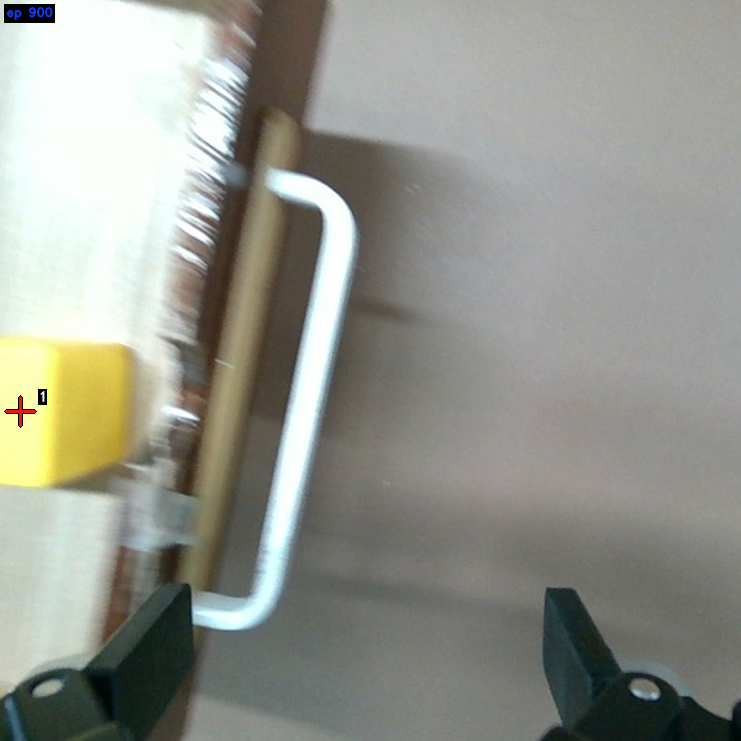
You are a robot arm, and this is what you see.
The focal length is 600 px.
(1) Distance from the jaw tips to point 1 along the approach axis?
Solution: around 4.3 centimetres
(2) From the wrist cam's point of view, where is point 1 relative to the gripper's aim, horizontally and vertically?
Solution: left 12.2 centimetres and up 4.7 centimetres
